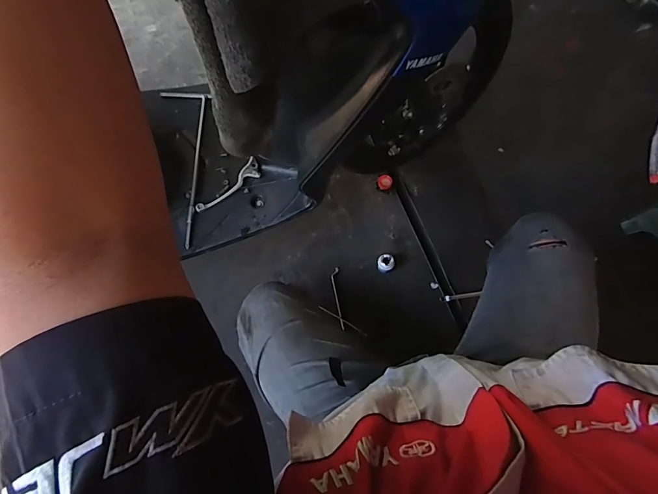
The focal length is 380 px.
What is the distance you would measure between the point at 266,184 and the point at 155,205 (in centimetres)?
64.7

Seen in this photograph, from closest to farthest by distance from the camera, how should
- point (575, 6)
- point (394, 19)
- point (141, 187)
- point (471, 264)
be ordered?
point (141, 187)
point (394, 19)
point (471, 264)
point (575, 6)

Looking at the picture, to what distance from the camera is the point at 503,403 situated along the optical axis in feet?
0.850

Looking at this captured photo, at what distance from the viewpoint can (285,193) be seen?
834 mm

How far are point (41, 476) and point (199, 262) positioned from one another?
3.047 feet

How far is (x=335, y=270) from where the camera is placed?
1030 millimetres

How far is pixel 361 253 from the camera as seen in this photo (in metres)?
1.037

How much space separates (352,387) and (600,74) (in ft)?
4.099

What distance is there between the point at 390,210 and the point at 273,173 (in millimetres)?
366

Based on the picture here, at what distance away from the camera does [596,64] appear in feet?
3.912

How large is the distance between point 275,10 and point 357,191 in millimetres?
757

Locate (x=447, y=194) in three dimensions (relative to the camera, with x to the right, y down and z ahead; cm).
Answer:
(33.2, -14.9, 107.7)

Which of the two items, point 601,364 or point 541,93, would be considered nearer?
point 601,364

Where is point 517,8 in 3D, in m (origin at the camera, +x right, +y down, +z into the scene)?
(0.631, -0.799, 1.282)

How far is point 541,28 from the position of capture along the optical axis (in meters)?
1.270

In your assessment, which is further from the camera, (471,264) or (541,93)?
(541,93)

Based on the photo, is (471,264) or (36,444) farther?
(471,264)

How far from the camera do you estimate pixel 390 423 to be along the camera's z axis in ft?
0.928

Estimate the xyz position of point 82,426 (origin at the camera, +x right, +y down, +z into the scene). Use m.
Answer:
(-0.092, 0.067, 0.142)

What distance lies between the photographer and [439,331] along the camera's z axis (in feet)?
3.164

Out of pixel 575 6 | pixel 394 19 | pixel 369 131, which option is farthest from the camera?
pixel 575 6

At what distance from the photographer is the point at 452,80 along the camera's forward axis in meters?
0.851

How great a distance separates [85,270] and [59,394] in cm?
4.8
